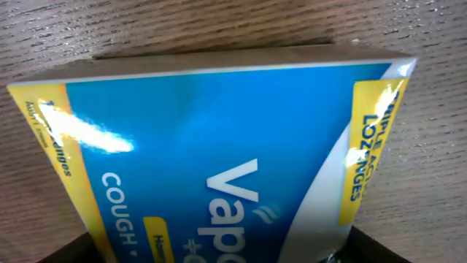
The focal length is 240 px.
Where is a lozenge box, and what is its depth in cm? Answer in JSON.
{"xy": [218, 146], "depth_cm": 5.2}
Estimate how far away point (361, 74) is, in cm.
4.7
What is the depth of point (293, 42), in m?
0.071
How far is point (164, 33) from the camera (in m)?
0.069
